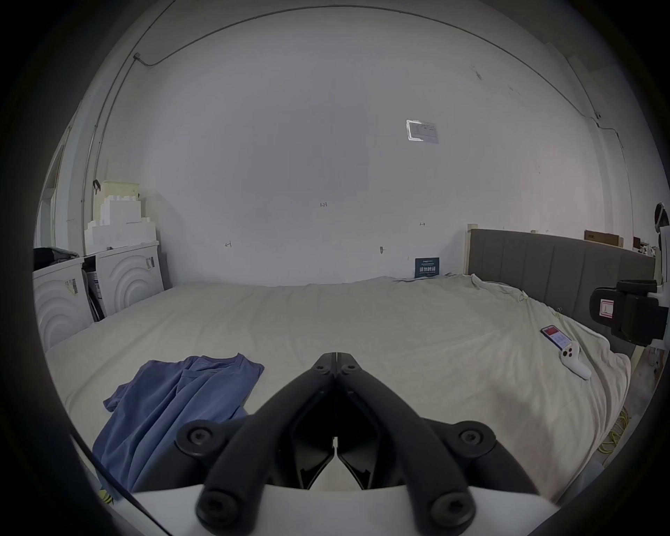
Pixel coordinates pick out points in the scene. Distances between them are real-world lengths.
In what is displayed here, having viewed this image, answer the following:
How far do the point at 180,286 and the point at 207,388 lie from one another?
3.695 ft

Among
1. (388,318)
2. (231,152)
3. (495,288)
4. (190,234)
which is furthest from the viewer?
(190,234)

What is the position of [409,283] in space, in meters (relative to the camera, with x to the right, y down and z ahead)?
(0.395, 0.078, 1.021)

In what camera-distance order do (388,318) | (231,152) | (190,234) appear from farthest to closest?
(190,234), (231,152), (388,318)

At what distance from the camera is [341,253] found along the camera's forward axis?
117.9 cm

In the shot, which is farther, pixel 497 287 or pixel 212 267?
pixel 212 267

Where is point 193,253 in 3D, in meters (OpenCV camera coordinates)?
(-1.027, -0.112, 1.183)

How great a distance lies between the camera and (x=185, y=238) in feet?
3.813

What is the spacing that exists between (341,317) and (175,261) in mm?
1379

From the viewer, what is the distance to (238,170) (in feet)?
3.534

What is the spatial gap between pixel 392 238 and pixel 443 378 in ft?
3.026

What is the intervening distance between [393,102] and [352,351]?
1448 mm

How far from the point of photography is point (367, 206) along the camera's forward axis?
1.124 meters

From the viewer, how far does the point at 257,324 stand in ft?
2.065

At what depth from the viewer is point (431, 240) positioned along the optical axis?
116.0 centimetres

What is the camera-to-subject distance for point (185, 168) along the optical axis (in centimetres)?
105.7

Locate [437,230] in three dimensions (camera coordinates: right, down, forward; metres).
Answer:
(0.649, -0.242, 1.147)

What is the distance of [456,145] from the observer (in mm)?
1023

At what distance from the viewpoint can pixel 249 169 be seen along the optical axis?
107.7 centimetres

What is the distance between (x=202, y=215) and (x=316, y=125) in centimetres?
96.4

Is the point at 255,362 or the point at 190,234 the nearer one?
the point at 255,362

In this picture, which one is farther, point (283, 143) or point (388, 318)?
point (283, 143)

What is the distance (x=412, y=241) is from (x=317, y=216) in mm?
597
